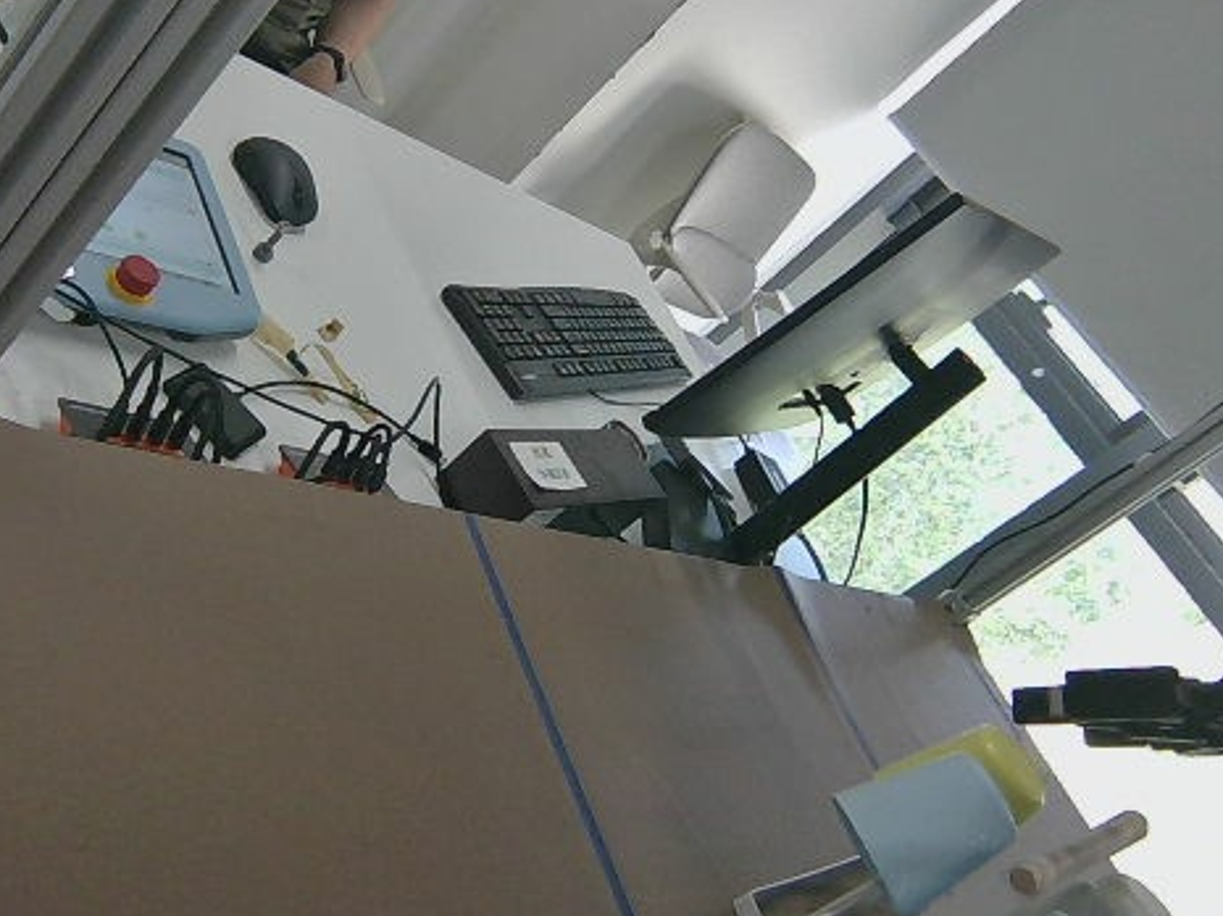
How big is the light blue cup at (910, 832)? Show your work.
Real size ≈ 8.5 cm
Edge pixels: (865, 861), (992, 781)
Apparent size = √((992 - 865)² + (861 - 781)²) = 150 px
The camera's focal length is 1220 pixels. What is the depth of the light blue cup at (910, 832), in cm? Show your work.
Distance from the camera = focal length · real size / apparent size = 1220 · 8.5 / 150 = 69.1 cm
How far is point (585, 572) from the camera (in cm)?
88.1
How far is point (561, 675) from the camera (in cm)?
78.0
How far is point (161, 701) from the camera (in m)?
0.553
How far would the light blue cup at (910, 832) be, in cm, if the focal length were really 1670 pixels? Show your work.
Distance from the camera = focal length · real size / apparent size = 1670 · 8.5 / 150 = 94.6 cm
